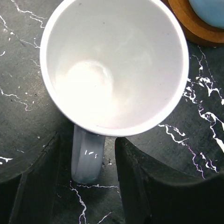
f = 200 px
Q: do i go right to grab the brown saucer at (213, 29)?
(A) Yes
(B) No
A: (A) Yes
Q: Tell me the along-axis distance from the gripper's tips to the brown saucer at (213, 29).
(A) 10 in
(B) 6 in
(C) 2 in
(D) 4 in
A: (D) 4 in
